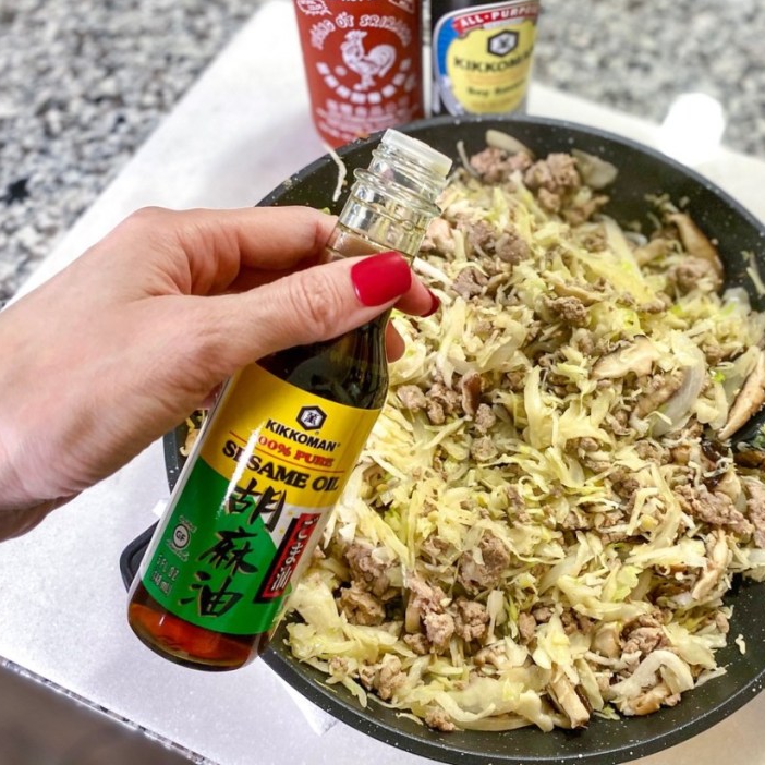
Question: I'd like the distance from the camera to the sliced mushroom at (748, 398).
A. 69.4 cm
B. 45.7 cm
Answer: B

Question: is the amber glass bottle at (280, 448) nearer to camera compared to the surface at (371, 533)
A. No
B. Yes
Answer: B

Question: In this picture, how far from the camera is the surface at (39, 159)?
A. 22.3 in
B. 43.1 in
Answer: A

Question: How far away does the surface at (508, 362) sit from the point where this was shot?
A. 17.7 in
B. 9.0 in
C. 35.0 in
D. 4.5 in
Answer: A

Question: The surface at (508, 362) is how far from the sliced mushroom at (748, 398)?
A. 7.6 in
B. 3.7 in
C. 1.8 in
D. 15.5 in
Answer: B

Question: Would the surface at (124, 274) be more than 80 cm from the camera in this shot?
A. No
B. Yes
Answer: A

